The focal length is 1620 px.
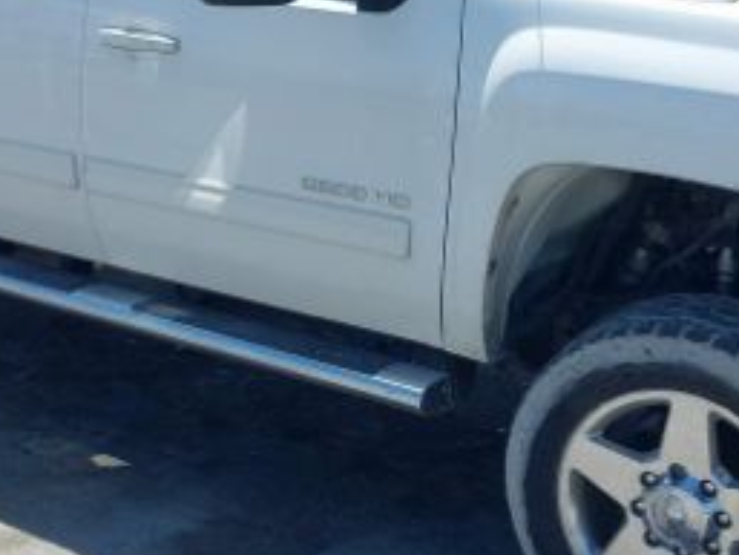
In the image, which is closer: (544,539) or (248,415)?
(544,539)

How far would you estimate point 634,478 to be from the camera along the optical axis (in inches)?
141

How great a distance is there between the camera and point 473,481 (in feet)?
15.7

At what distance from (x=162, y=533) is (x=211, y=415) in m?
0.91

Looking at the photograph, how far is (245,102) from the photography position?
405 centimetres

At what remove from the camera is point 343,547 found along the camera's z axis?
429cm

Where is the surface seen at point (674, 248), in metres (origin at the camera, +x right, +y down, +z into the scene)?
(0.75, -0.07, 3.97)

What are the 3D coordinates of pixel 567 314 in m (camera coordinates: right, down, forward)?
(0.51, 0.10, 4.19)

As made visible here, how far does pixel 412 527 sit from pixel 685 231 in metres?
1.15

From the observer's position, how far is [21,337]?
19.5 feet

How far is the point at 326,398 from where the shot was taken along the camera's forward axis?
5.39 metres

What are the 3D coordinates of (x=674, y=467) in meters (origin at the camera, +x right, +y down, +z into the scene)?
(0.66, 0.41, 3.54)

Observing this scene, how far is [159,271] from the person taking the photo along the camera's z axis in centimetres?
446

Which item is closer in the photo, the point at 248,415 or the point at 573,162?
the point at 573,162

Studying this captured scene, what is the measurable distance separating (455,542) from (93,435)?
1279mm

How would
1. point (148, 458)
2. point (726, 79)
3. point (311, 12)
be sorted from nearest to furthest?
1. point (726, 79)
2. point (311, 12)
3. point (148, 458)

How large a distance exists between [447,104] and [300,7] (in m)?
0.50

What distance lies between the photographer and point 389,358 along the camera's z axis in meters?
4.21

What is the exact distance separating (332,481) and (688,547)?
1.42 metres

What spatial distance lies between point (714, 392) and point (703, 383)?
0.03 m

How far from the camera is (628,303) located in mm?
4121

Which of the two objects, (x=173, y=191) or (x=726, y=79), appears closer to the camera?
(x=726, y=79)

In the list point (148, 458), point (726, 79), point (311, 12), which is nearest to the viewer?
point (726, 79)
